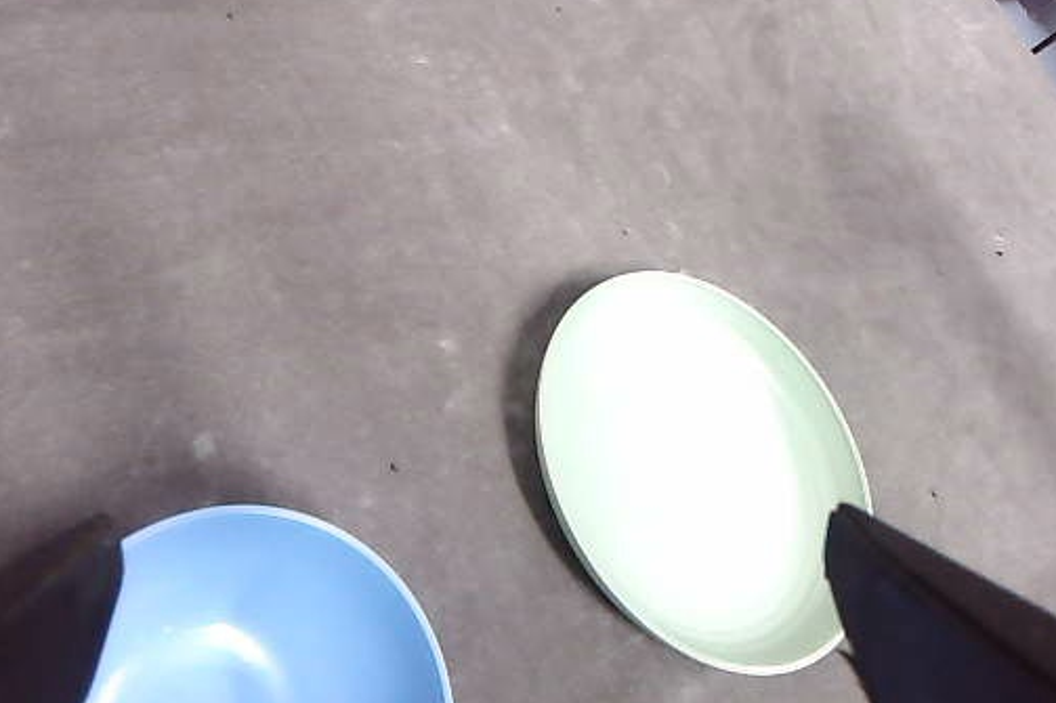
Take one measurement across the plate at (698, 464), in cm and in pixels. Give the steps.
Actual span ~ 20.1 cm
Opposite edges: (607, 282), (800, 669)
Span in pixels = sqrt((800 - 607)**2 + (669 - 282)**2) = 432 px
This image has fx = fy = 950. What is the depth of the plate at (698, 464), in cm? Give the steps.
Depth = focal length * actual span / span in pixels = 950 * 20.1 / 432 = 44.2 cm
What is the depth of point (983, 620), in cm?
8.9
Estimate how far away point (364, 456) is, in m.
0.399
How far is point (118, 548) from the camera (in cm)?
12.5
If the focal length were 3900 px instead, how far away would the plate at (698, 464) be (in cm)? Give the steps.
Depth = focal length * actual span / span in pixels = 3900 * 20.1 / 432 = 181.5 cm
